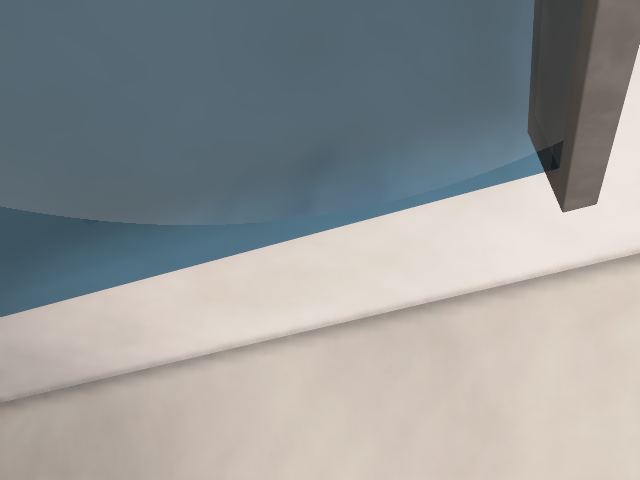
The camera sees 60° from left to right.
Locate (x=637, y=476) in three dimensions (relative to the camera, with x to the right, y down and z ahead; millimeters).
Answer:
(512, 382, 887)

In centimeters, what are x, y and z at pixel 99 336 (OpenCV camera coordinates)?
(-42.6, 18.7, 106.2)

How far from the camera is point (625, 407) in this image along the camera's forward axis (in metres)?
0.937

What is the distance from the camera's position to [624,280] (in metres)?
1.037

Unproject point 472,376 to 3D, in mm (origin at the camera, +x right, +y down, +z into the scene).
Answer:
(287, 257, 1033)

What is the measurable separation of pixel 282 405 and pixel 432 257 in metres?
0.435

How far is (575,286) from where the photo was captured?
41.64 inches

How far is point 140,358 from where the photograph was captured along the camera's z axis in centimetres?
118.4

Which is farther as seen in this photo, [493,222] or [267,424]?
[267,424]

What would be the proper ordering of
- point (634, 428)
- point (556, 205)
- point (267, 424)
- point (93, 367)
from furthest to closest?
point (93, 367) > point (267, 424) > point (634, 428) > point (556, 205)

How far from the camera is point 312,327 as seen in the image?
1159 millimetres

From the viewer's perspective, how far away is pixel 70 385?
1270mm

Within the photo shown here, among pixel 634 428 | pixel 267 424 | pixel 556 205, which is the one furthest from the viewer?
pixel 267 424

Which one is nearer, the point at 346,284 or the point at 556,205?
the point at 556,205

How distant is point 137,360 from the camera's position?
119.2 cm

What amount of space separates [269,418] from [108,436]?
37.1cm

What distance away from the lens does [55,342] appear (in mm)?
1060

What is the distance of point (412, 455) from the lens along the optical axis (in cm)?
99.7

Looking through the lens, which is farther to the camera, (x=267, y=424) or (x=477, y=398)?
(x=267, y=424)

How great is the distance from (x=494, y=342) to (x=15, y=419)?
1088 millimetres

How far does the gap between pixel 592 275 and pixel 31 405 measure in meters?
1.260

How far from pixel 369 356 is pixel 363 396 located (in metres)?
0.080

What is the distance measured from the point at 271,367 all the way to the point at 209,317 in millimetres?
193
